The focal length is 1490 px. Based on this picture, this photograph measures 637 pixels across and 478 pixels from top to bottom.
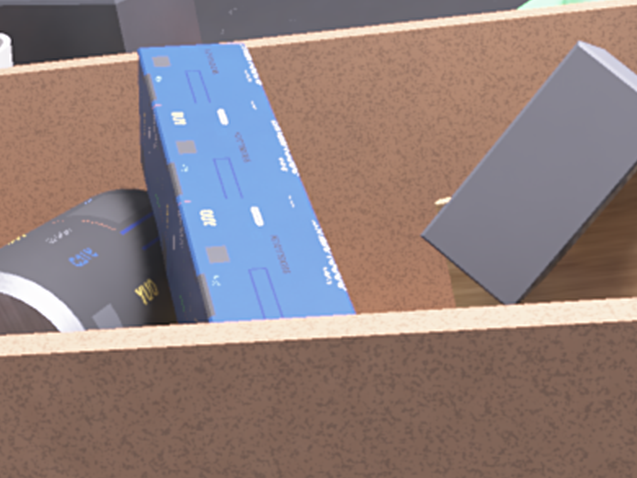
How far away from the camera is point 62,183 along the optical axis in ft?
1.989

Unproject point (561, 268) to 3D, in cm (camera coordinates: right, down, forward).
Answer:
(7.6, 0.9, 47.1)

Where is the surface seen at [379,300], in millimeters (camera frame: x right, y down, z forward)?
(25, 25, 601)

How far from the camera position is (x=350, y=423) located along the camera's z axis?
33.4 cm

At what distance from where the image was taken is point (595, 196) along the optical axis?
0.374 meters

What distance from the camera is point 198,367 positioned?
336 millimetres

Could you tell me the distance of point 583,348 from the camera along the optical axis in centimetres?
31.6

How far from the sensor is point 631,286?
0.456 m

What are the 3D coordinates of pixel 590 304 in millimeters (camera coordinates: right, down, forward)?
(58, 14, 321)

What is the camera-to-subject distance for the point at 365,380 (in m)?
0.329

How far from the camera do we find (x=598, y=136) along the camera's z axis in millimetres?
372

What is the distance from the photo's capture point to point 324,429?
0.336 metres
